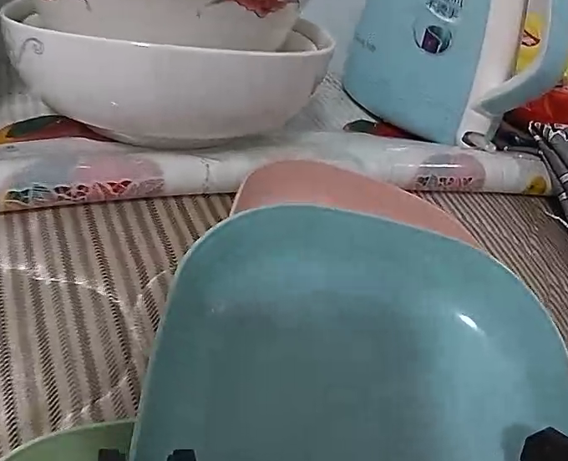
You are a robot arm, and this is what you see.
estimated depth of the larger white bowl at pixel x=169, y=88 ... 22.6 cm
camera depth of the rolled mat at pixel x=68, y=189 ... 22.4 cm
the pink plate at pixel x=336, y=189 depth estimate ... 27.8 cm
the spot at x=236, y=16 vs the spot at x=518, y=363 nearer ... the spot at x=518, y=363
farther from camera (the blue kettle at pixel x=453, y=30 vs the spot at x=519, y=202) ... the spot at x=519, y=202
the blue square plate at pixel x=344, y=406 vs the spot at x=428, y=321 closest ... the blue square plate at pixel x=344, y=406
the spot at x=72, y=253 depth value ... 21.5 cm
measured depth of the spot at x=74, y=113 ... 23.9 cm
